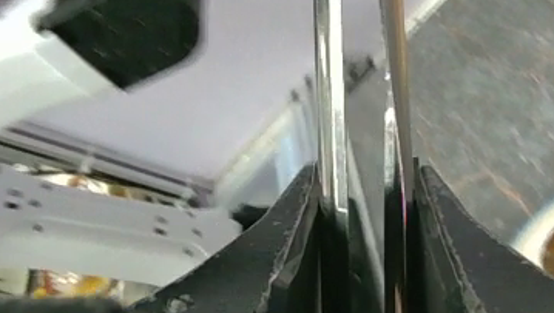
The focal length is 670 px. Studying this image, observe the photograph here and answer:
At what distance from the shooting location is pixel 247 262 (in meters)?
0.093

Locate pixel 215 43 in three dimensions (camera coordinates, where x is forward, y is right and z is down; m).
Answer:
(0.811, -0.071, -0.136)

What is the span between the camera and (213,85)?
0.861 metres

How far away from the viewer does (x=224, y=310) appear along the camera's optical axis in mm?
74

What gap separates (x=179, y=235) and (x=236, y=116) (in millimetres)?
371

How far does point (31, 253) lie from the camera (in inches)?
19.66

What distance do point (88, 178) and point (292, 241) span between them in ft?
2.741

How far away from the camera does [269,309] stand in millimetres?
75

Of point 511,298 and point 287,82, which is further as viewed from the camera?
point 287,82

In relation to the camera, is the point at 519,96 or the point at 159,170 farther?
the point at 159,170

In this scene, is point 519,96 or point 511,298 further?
point 519,96

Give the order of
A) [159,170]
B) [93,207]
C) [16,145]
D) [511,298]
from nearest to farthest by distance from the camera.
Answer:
[511,298]
[93,207]
[16,145]
[159,170]

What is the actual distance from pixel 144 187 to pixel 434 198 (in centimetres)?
85.7

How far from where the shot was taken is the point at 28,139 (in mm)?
865

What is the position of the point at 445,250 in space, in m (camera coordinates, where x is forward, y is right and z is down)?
(0.094, 0.024, 0.013)

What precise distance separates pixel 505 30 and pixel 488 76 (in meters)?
0.047

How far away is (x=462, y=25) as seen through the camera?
2.097 feet

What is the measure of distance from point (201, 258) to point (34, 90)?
22.5 cm

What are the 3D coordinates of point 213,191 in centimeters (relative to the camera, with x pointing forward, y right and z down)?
(98.1, -8.6, 4.9)

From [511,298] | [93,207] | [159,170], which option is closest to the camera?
[511,298]

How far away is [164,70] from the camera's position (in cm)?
34.5

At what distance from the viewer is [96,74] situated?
35.0cm

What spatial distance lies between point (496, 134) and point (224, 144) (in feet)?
1.506
